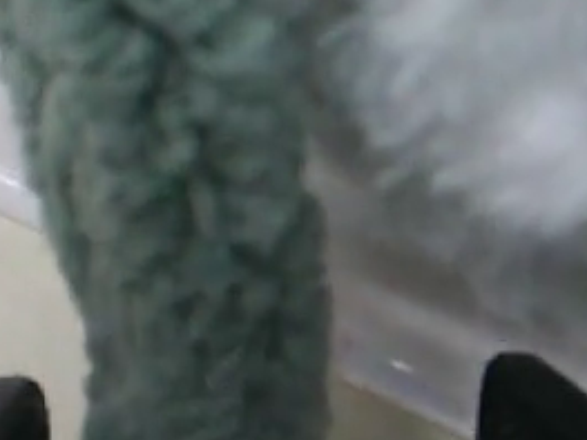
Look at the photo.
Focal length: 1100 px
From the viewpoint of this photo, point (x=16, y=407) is 105 millimeters away.
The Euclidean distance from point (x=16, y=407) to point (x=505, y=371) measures 49 millimeters.
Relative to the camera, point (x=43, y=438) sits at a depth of 113 millimeters.
